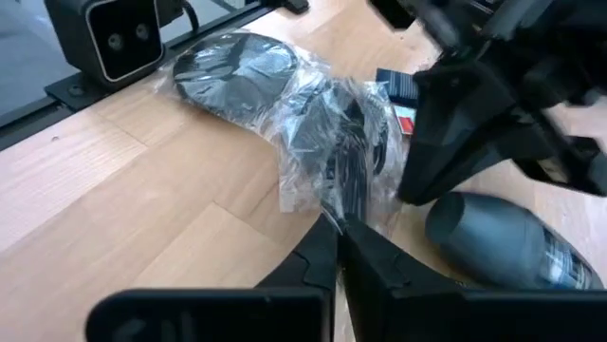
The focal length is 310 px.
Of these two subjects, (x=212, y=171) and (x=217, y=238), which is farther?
(x=212, y=171)

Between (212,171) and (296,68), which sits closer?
(212,171)

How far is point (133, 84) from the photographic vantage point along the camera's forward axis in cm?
19.1

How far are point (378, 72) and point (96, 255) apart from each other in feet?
0.834

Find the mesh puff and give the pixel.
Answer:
(341, 157)

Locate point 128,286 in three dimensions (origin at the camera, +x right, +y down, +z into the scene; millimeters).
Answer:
(-73, 46, 124)

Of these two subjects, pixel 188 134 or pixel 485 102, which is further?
pixel 188 134

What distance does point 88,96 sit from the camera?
0.174 m

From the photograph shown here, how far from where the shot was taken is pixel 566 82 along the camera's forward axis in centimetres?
14.9

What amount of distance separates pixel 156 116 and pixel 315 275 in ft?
0.523

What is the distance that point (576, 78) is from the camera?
14.9cm

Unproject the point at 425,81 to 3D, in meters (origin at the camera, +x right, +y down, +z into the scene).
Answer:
(0.070, -0.054, 0.178)

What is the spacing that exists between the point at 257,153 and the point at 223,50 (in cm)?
8.7

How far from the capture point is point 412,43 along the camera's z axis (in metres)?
0.354

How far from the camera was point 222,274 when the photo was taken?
138 millimetres

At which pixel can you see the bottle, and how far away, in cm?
(507, 241), 15.4 cm

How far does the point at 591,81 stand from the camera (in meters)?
0.149

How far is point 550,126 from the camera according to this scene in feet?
0.540

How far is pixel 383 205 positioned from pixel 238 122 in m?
0.102
